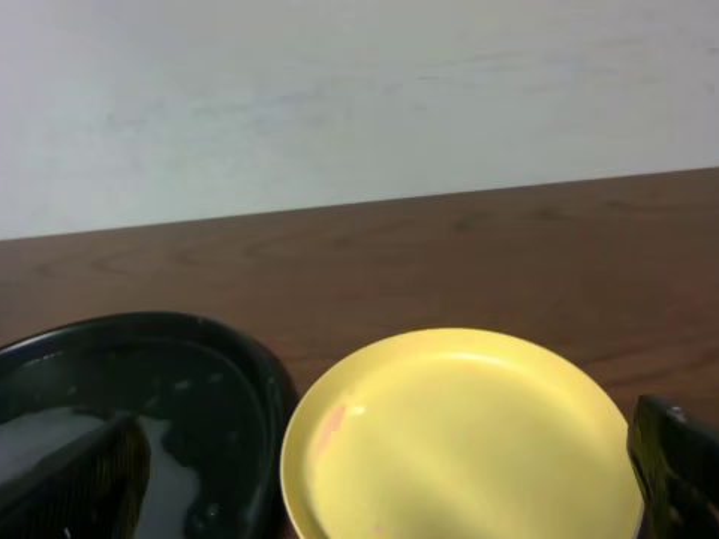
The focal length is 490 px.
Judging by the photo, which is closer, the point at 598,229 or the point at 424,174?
the point at 598,229

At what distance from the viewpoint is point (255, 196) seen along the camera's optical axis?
25.35 inches

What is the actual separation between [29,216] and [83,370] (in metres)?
0.414

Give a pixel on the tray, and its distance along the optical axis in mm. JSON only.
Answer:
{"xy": [199, 337], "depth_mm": 416}

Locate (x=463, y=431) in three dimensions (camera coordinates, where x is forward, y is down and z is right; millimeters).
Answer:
(291, 98, 63)

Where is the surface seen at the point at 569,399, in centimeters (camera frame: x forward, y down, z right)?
(28.6, 7.7, 12.6)

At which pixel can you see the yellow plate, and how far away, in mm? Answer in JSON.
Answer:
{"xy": [462, 434], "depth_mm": 289}

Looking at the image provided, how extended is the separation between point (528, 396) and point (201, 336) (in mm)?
266

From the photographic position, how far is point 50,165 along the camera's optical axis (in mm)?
659

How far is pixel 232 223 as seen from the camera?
644 millimetres

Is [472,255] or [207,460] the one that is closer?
[207,460]

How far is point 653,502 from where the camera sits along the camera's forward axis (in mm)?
86

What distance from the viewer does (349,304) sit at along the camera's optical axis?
439 millimetres

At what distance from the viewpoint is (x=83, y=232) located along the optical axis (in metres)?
0.707

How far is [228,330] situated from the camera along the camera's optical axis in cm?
40.8

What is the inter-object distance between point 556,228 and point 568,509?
1.048 feet

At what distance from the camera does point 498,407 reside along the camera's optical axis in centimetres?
30.0

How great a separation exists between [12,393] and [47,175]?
1.232 ft

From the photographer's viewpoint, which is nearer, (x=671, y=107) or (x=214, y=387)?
(x=214, y=387)
